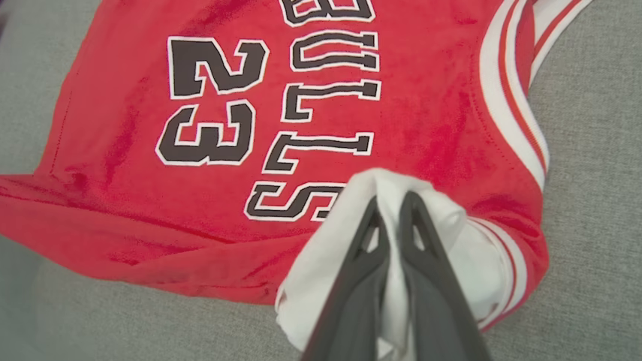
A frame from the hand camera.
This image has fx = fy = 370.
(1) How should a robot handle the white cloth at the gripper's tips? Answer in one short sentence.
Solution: Pinch a fold of it firmly and lift it slowly so that it doesn't slip or snag.
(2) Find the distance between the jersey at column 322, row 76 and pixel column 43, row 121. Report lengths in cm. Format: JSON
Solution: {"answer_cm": 27.0}
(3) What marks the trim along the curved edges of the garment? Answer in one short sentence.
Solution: The trim has white bands with a thin red stripe.
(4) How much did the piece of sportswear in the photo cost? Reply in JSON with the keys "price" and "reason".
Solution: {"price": null, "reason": "The photo shows no price, so I can't tell what it cost."}
